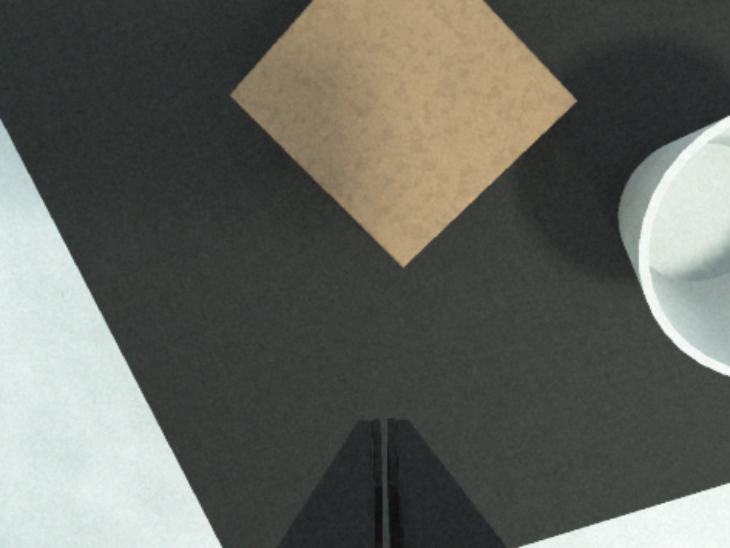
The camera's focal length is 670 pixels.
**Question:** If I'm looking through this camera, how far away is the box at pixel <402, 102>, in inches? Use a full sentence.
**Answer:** The range from the camera to the box at pixel <402, 102> is 9.8in.

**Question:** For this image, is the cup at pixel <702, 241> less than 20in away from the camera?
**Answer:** yep

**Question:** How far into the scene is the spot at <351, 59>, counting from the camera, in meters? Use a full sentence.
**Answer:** From where the picture was taken, the spot at <351, 59> is about 0.247m away.

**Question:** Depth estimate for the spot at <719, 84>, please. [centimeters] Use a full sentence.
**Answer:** In this image, the depth of the spot at <719, 84> is roughly 27.0cm.

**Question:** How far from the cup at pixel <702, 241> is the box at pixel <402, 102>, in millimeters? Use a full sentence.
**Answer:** The Euclidean distance from the box at pixel <402, 102> to the cup at pixel <702, 241> measures 142mm.

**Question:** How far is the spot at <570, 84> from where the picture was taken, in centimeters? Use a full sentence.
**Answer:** The spot at <570, 84> has a depth from the camera of 27.5cm.

